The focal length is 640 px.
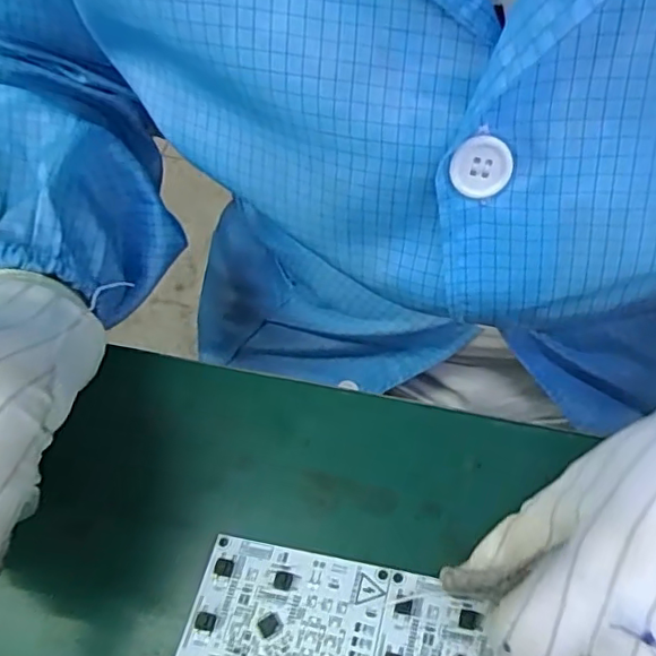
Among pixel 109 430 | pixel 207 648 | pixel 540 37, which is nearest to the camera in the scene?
pixel 540 37

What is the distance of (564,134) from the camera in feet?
0.637

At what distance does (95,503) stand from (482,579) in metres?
0.164

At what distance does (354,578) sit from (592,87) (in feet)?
0.610

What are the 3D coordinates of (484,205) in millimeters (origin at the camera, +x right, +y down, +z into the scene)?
(53, -41, 215)

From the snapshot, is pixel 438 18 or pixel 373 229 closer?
pixel 438 18

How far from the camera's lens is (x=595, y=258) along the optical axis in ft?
0.693

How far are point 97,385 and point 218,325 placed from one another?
18.7 cm

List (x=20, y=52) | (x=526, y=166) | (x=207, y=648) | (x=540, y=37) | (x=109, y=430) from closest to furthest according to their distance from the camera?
(x=540, y=37)
(x=526, y=166)
(x=207, y=648)
(x=109, y=430)
(x=20, y=52)

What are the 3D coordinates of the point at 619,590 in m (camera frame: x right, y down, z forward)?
(0.079, 0.071, 0.160)

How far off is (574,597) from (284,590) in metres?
0.114

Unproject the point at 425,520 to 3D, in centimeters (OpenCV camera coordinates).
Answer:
(3.9, 7.7, 24.6)

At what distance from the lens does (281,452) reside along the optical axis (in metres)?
0.267

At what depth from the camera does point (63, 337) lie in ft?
0.813

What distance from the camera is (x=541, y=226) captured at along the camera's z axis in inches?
8.30

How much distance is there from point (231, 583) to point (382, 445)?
0.081 meters

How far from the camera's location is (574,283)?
221 mm

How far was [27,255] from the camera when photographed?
27.5 cm

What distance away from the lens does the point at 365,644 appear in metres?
0.223

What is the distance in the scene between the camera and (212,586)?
0.795ft

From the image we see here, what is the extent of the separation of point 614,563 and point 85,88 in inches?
12.85

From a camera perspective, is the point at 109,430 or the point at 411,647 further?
the point at 109,430

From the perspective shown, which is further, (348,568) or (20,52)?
(20,52)
